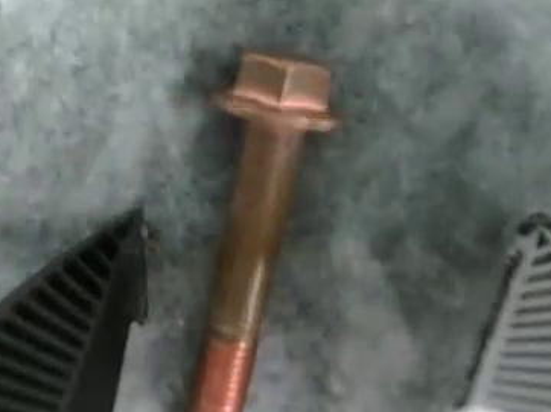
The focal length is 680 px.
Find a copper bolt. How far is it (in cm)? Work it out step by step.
Location: (254, 256)
Edges: (247, 395), (281, 56)
Size in the image = sqrt((281 - 247)^2 + (395 - 56)^2) = 341 px
True size: about 6.2 cm
Distance from the camera = focal length * true size / size in the image = 680 * 6.2 / 341 = 12.4 cm
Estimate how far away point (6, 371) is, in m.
0.09
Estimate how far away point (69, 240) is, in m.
0.13
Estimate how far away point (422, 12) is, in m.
0.12
